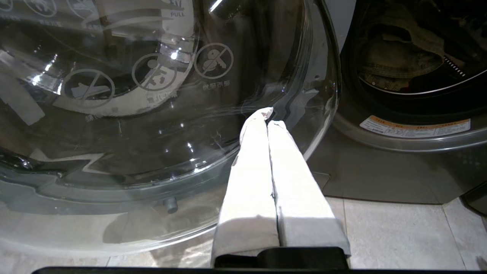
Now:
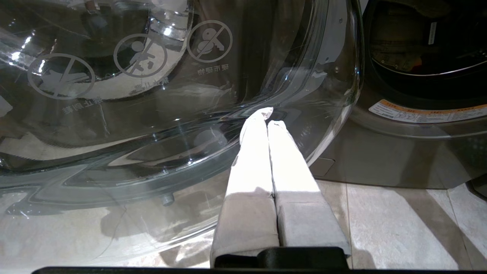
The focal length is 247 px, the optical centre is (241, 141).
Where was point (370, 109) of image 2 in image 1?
[360, 125]
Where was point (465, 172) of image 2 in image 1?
[457, 186]
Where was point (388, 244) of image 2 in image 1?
[386, 259]
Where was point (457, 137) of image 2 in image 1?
[446, 151]
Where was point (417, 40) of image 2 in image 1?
[401, 62]
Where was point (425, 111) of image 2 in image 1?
[413, 127]
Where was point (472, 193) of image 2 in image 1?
[467, 209]
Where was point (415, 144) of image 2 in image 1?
[407, 157]
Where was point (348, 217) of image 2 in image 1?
[346, 231]
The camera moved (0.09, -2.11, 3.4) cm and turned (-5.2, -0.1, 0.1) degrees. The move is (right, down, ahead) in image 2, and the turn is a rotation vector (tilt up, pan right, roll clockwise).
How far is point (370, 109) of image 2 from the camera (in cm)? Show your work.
Match in image 1: (360, 125)
Lens distortion: small
Corrected for the turn = (360, 125) rotated by (5.2, 0.1, -0.1) degrees = (362, 102)
Parallax in x = 362 - 370 = -8 px, too small to triangulate
Depth ≈ 53.9 cm
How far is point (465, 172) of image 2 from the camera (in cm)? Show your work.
Match in image 1: (457, 186)
Lens distortion: too large to triangulate
Depth ≈ 68.0 cm
